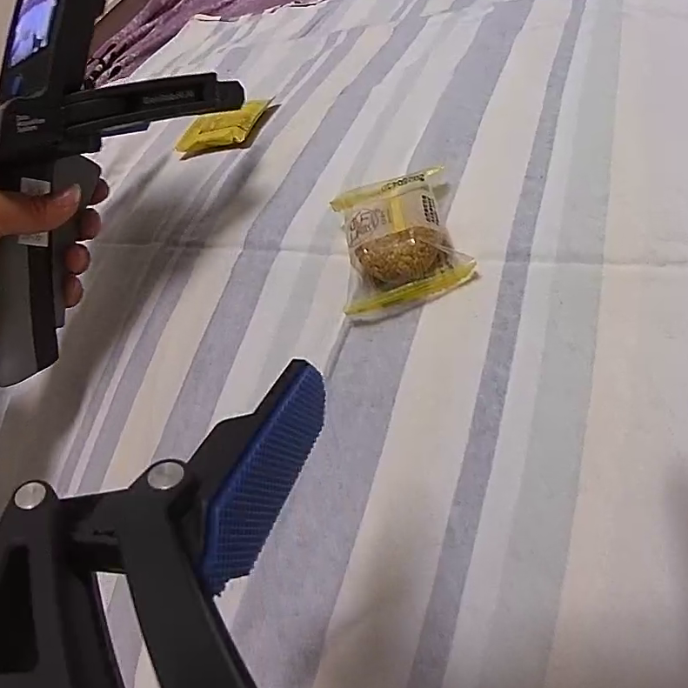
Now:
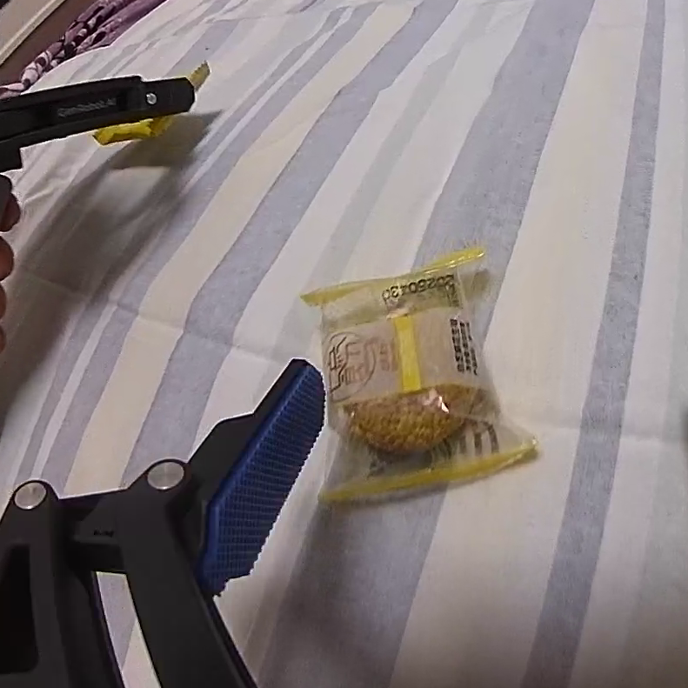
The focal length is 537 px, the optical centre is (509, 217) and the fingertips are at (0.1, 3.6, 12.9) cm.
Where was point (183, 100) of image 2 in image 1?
[236, 99]
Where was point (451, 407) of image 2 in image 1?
[425, 243]
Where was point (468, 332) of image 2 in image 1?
[433, 205]
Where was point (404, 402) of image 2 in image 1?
[395, 239]
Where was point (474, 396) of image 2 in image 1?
[437, 237]
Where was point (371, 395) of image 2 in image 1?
[376, 236]
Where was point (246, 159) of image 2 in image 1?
[277, 141]
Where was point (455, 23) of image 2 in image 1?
[426, 36]
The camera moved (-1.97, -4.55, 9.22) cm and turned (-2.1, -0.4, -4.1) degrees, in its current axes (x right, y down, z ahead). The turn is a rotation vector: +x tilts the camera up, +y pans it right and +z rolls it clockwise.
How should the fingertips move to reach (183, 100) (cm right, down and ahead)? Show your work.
In image 1: (236, 99)
Lens distortion: too large to triangulate
Estimated depth ~ 23.6 cm
Right of the camera ~ -16.9 cm
Down from the camera ~ -6.1 cm
Offset = (right, down, depth) - fingertips = (-16.9, -6.1, 23.6) - (0.1, 3.6, 12.9) = (-17.0, -9.7, 10.7) cm
Between the fingers? no
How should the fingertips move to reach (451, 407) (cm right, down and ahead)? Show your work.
In image 1: (425, 243)
Lens distortion: small
Without the rotation = (425, 243) rotated by (2.1, 0.4, 4.1) degrees = (428, 217)
Parallax in y = 217 - 407 = -190 px
Pixels from centre = 217 - 217 = 0 px
Depth = (focal length * move down - pixels from centre * move ahead) / parallax = (537 * (-4.55) - 0 * 9.22) / (-190) = (-2443.35 - 0) / (-190) = -2443.35 / (-190) = 12.9 cm
Right of the camera ~ -1.4 cm
Down from the camera ~ 4.8 cm
Offset = (right, down, depth) - fingertips = (-1.4, 4.8, 12.9) - (0.1, 3.6, 12.9) = (-1.5, 1.2, 0.0) cm
Between the fingers? maybe
